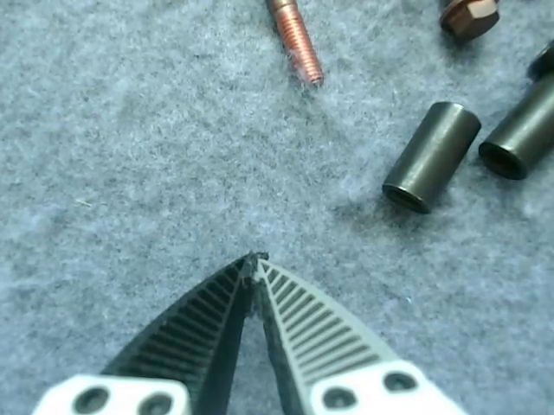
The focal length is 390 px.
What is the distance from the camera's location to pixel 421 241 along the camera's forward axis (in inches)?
5.39

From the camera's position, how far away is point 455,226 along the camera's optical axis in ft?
0.449

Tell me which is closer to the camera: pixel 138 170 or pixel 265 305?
pixel 265 305

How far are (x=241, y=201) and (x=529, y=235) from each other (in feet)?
0.331

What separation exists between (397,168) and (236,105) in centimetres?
6.3

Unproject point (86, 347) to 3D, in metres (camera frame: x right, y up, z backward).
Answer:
(-0.068, -0.050, -0.140)

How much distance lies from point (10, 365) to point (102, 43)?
0.124 m

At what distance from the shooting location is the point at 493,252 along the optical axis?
5.33 inches

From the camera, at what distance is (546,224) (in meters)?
0.135

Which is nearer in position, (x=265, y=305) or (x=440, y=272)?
(x=265, y=305)

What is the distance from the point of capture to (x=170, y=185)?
14.4 cm

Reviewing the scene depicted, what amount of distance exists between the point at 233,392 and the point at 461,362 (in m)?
0.079

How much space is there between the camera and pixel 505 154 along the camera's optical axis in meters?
0.127

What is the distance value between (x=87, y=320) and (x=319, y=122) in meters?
0.111

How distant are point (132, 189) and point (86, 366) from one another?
0.213ft

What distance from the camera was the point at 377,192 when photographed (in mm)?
140

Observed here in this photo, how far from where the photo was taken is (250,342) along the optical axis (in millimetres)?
137

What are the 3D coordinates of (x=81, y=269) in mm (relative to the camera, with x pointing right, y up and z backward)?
(-71, -23, -143)

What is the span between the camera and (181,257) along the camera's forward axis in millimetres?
141

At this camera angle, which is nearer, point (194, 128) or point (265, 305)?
point (265, 305)

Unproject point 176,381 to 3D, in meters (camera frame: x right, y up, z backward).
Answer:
(-0.020, -0.035, -0.078)
